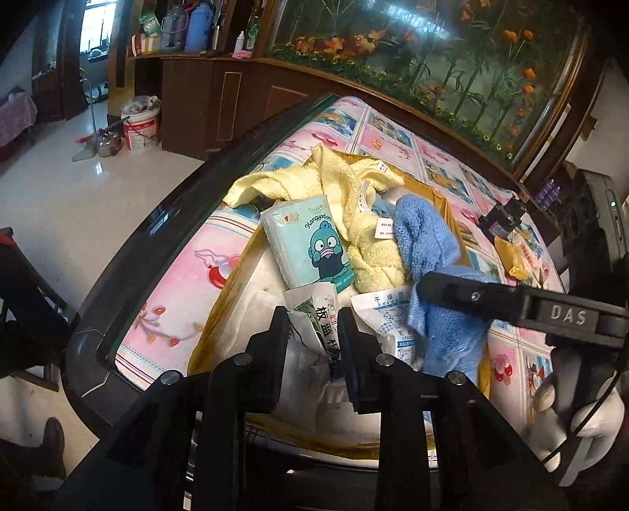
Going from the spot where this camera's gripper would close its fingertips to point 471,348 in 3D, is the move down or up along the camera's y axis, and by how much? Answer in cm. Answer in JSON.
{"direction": "down", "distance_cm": 2.3}

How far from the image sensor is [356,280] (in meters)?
0.190

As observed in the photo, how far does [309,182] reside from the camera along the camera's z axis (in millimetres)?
190

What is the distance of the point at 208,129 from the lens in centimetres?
128.4

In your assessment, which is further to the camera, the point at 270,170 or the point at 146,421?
the point at 270,170

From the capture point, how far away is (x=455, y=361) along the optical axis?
121 mm

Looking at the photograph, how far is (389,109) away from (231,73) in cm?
92.6

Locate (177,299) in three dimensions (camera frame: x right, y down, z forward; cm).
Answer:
(-9.4, 3.0, 15.1)

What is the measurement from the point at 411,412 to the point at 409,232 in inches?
5.87

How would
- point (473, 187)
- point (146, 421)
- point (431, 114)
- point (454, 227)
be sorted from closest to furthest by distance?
point (146, 421) → point (454, 227) → point (473, 187) → point (431, 114)

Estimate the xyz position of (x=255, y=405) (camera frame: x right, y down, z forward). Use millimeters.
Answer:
(-16, 44, 60)

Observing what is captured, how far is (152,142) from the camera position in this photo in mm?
1352

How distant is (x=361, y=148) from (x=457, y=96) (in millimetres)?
1227

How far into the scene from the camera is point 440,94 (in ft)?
3.355

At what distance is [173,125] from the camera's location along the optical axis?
1.264 metres

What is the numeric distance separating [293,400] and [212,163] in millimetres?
266

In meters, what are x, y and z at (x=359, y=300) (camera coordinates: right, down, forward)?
(0.033, 0.029, 0.162)

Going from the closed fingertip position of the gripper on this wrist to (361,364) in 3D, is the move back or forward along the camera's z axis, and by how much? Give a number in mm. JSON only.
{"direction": "back", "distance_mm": 53}

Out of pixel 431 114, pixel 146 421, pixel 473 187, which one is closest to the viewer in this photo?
pixel 146 421

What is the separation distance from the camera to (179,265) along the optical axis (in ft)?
0.550

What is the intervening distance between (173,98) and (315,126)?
1.387 meters

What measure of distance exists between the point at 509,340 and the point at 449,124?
1375 mm

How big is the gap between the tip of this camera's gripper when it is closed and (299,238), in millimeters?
55

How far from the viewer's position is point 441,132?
3.615 feet

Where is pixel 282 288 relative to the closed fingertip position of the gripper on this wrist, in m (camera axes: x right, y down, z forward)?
(-0.022, -0.011, 0.050)

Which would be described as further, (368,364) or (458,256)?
(458,256)

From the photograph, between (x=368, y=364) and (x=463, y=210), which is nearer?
(x=368, y=364)
